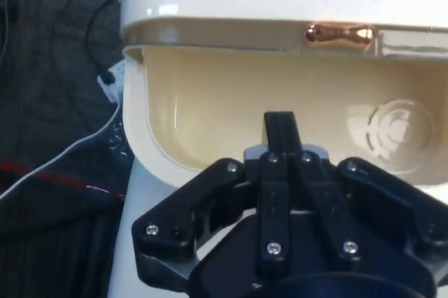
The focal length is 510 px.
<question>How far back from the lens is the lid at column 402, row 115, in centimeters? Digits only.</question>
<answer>57.3</answer>
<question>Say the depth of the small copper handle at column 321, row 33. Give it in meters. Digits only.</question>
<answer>0.325</answer>
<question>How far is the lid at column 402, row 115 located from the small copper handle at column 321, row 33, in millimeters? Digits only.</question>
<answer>286</answer>
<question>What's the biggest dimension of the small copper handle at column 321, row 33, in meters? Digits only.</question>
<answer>0.043</answer>
